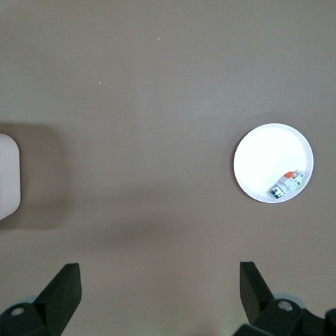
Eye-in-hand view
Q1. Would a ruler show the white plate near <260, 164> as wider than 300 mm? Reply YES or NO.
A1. NO

